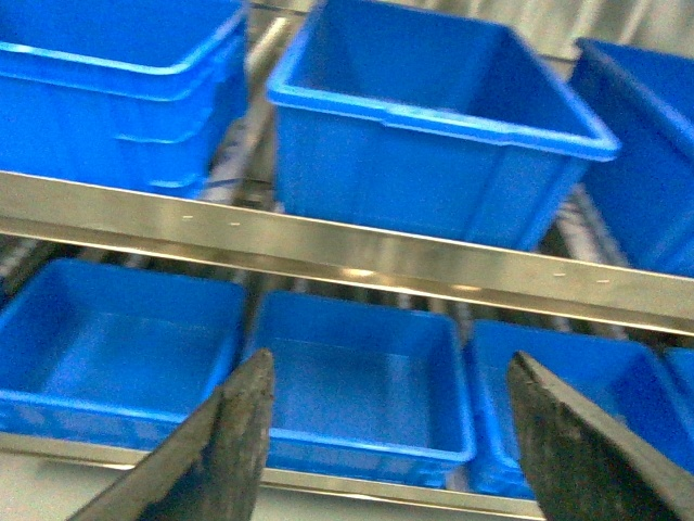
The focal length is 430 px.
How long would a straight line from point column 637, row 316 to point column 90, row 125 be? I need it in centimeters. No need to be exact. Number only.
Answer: 67
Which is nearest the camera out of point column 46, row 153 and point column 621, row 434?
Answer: point column 621, row 434
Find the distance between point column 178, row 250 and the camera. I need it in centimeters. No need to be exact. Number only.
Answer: 49
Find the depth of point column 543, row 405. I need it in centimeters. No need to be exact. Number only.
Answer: 8
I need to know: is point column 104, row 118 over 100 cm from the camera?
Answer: no
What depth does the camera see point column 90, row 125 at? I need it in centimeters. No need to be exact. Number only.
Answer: 45
